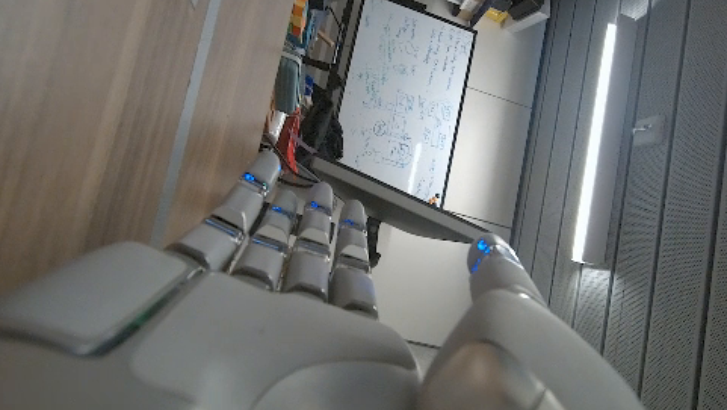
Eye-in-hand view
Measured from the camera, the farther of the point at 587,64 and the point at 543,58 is the point at 543,58.
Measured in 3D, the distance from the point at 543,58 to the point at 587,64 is 0.52 m.
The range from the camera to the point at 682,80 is 1.46 m.
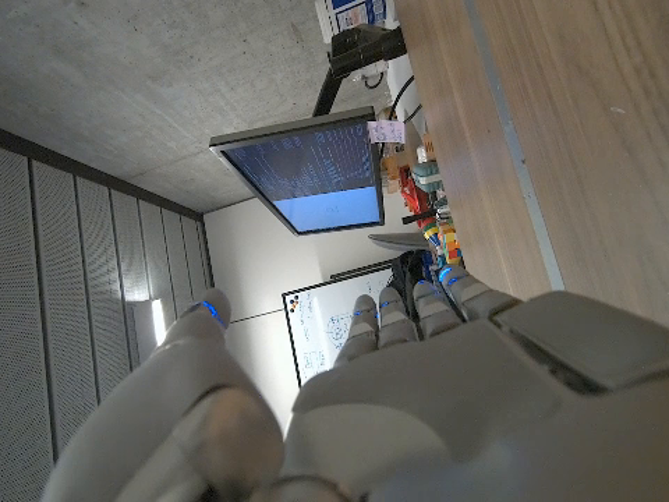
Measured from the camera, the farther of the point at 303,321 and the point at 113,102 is the point at 303,321.
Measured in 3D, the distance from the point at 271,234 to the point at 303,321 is 0.74 m.
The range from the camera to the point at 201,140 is 1.69 m.
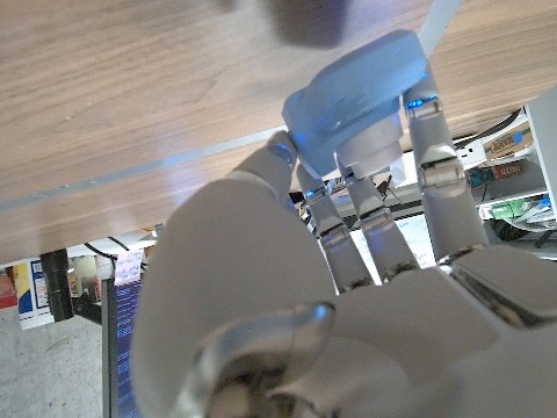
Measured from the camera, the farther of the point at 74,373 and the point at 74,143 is the point at 74,373.
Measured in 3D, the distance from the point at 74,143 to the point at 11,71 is 0.08 m.
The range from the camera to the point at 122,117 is 0.19 m.
